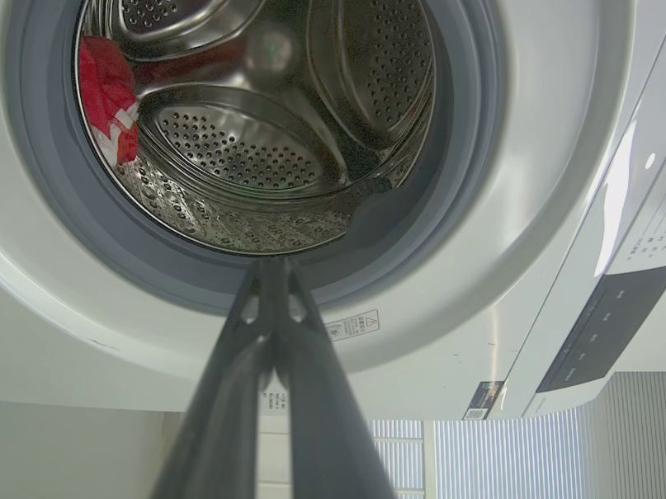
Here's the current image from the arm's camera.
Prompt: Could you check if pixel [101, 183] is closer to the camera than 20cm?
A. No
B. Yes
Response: A

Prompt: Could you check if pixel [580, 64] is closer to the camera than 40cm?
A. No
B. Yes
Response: B

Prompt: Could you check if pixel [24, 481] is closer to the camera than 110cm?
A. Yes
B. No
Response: A

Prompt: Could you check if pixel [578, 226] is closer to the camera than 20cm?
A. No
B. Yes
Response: A

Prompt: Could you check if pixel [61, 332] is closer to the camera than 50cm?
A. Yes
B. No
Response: A

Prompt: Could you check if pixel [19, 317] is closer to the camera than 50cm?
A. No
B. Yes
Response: B

